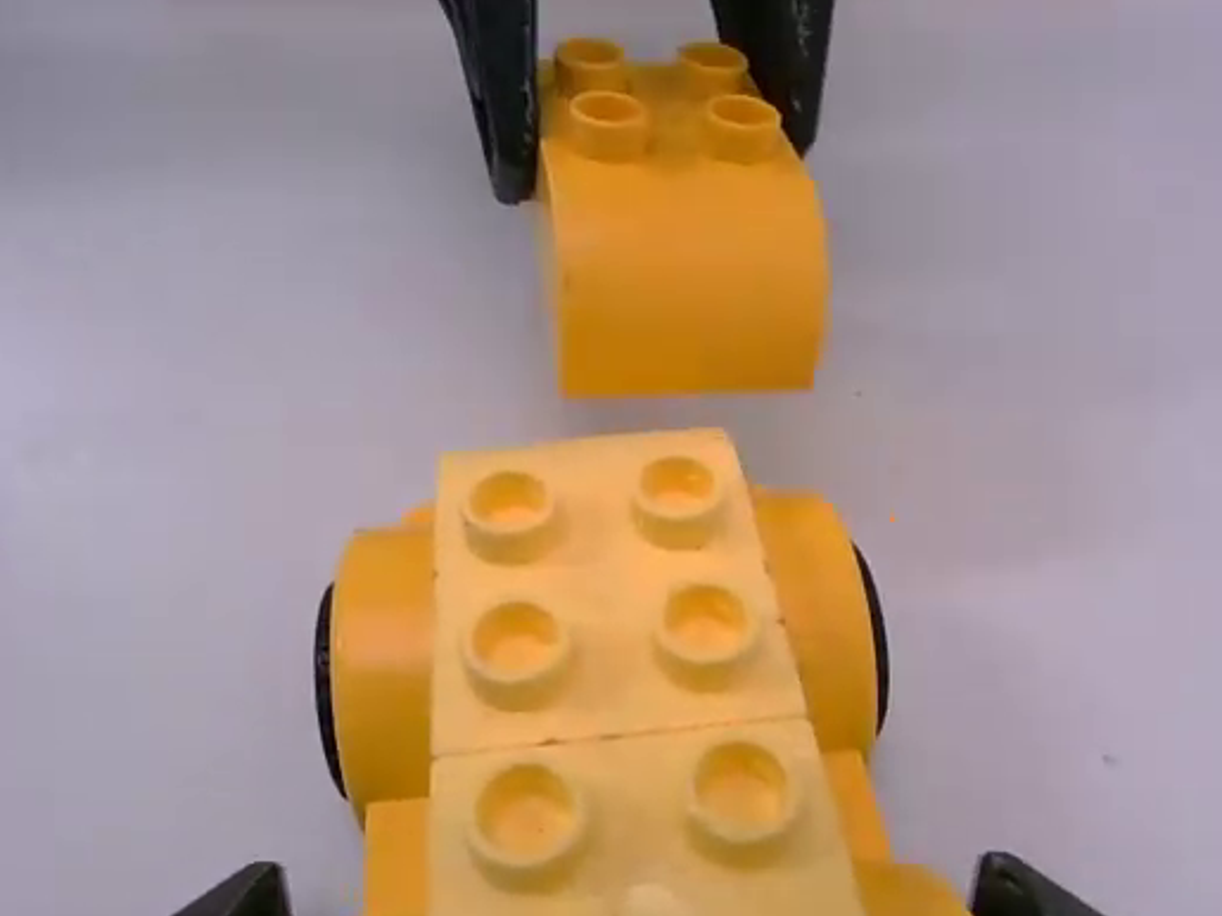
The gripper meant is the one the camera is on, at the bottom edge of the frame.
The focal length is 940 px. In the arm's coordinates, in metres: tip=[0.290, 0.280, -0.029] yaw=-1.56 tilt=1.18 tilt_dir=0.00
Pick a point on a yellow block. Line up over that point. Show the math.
Yellow block: pixel (684, 264)
Where the gripper would land: (633, 912)
Gap right in the image ≈ 0.007 m
Gap up in the image ≈ 0.060 m
Image right, in the arm's axes = (cos(yaw), sin(yaw)) = (cos(-1.56), sin(-1.56)) = (0.011, -1.000)
Image up, in the arm's axes = (-sin(yaw), cos(yaw)) = (1.000, 0.011)
Move = gap right · image right + gap up · image up = 0.007 · (0.011, -1.000) + 0.060 · (1.000, 0.011) = (0.060, -0.006) m
Goal = tip + move = (0.290, 0.280) + (0.060, -0.006) = (0.350, 0.274) m
Distance to move = √(0.060² + (-0.006)²) = 0.060 m
Already lined up (within 0.02 m)? 0.060 ≥ 0.02, so no
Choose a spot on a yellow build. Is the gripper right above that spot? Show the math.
Yellow build: pixel (641, 910)
Where the gripper would land: (633, 912)
Gap right in the image ≈ 0.001 m
Gap up in the image ≈ -0.011 m
Image right, in the arm's axes = (cos(yaw), sin(yaw)) = (cos(-1.56), sin(-1.56)) = (0.011, -1.000)
Image up, in the arm's axes = (-sin(yaw), cos(yaw)) = (1.000, 0.011)
Move = gap right · image right + gap up · image up = 0.001 · (0.011, -1.000) + (-0.011) · (1.000, 0.011) = (-0.011, -0.001) m
Goal = tip + move = (0.290, 0.280) + (-0.011, -0.001) = (0.279, 0.279) m
Distance to move = √((-0.011)² + (-0.001)²) = 0.011 m
Lined up (within 0.02 m)? 0.011 < 0.02, so yes
